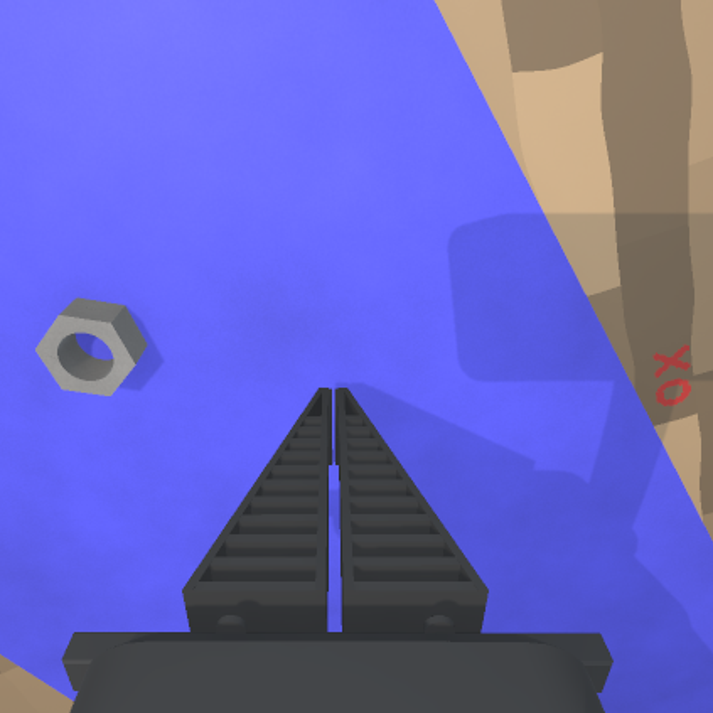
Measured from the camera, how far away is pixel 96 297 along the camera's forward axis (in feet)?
0.54

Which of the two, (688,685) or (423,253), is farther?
(688,685)

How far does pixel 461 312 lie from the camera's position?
17.6 centimetres

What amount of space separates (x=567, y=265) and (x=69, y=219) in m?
0.15

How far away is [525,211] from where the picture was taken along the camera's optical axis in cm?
16.1

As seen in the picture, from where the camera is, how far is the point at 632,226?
0.546 ft

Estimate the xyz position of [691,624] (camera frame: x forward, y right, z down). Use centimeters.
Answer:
(25.6, 14.9, 11.9)

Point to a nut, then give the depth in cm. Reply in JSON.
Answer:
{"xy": [83, 364], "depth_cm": 16.9}

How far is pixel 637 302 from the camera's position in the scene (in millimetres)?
179

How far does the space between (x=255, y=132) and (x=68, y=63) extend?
5.0 centimetres

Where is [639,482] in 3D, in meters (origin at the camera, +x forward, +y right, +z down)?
(0.214, 0.106, 0.047)

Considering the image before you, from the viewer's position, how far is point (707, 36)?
14.4cm

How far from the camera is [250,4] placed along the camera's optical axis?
0.13 m

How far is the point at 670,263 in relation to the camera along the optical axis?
0.17 meters

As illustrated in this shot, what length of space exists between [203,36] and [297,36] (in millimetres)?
24

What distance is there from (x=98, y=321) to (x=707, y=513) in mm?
234
